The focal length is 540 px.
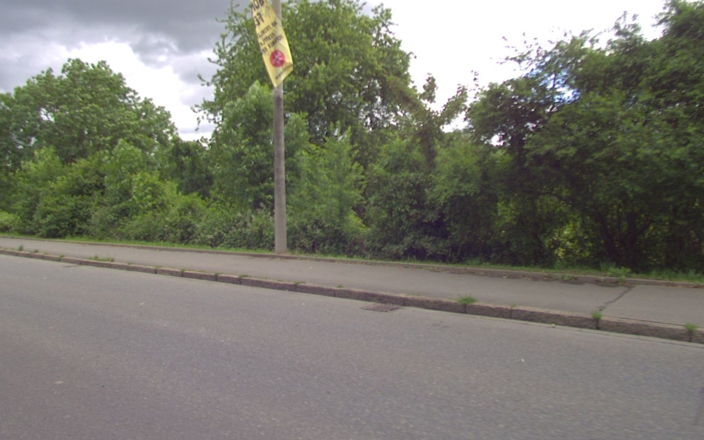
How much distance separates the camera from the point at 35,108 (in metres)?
43.7

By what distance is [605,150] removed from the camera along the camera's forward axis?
9.09m

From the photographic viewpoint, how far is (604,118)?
29.8 ft

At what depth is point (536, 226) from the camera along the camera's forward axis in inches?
475

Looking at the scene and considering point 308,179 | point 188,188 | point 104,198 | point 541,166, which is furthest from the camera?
point 188,188

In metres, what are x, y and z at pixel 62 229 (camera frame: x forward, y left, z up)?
(23.17, 12.77, -0.41)

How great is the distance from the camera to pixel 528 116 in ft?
31.7

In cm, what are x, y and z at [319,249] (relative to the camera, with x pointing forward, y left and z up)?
(1470, 90, -78)

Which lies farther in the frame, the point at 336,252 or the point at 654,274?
the point at 336,252

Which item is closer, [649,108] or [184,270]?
[649,108]

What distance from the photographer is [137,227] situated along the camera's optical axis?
1877 cm

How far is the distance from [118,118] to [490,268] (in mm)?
41910

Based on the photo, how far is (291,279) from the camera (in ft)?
33.0

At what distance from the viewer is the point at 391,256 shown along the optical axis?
13.1 meters

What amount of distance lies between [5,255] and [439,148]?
1534cm

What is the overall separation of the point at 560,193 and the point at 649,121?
2.02 metres

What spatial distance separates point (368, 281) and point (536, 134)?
143 inches

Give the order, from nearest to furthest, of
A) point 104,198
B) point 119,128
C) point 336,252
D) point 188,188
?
point 336,252, point 104,198, point 188,188, point 119,128

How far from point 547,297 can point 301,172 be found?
9430 mm

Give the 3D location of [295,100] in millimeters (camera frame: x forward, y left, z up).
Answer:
(24536, 2632, 5354)

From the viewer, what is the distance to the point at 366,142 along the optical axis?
27804 millimetres

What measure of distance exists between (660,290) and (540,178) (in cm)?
308

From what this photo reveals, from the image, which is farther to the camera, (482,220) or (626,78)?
(482,220)
